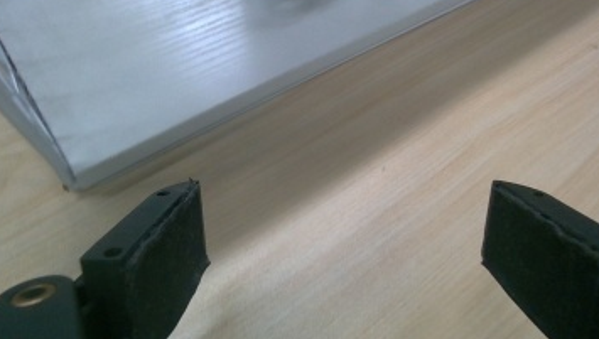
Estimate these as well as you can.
Input: Estimate the distance from the camera to point [81, 39]. Measure in inches. Just the number.
Output: 6.7
Input: For this photo, is point [434, 51] or point [314, 223] closer to the camera?
Output: point [314, 223]
Input: Measure how far point [434, 51] and point [449, 257] are from each other. Measure in inches. Just the number.
Output: 4.8
Input: Any idea how far point [93, 306] is from point [265, 39], in inches? Just the number.
Output: 5.8
Input: Compare the depth of point [93, 306] and point [346, 226]; which is closer to the camera?
Output: point [93, 306]
